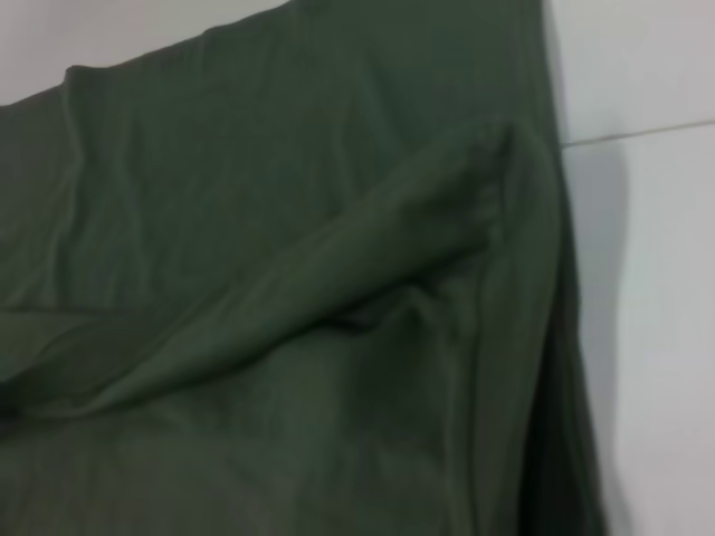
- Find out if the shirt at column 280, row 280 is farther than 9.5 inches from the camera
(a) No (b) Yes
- (b)
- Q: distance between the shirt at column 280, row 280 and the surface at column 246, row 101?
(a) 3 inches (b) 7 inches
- (b)
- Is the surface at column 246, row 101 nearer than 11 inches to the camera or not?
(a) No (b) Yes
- (a)
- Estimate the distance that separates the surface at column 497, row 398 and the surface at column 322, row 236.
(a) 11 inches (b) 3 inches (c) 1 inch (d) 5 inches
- (d)
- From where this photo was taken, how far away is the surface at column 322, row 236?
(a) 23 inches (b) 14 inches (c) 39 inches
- (b)
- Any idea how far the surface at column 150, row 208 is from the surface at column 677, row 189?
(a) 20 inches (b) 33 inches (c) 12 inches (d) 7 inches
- (c)
